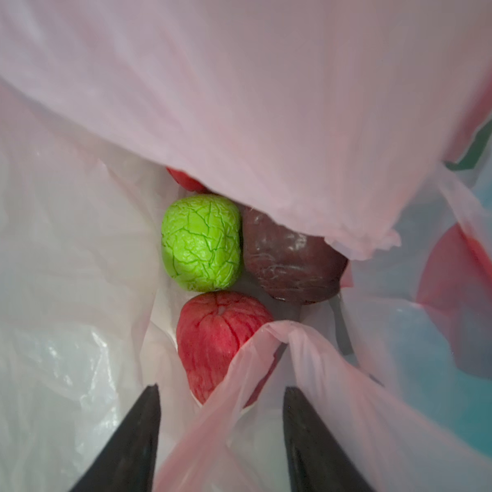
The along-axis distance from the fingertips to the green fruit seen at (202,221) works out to 5 in.
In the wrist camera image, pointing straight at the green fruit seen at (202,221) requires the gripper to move up.
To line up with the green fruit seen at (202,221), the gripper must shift left.
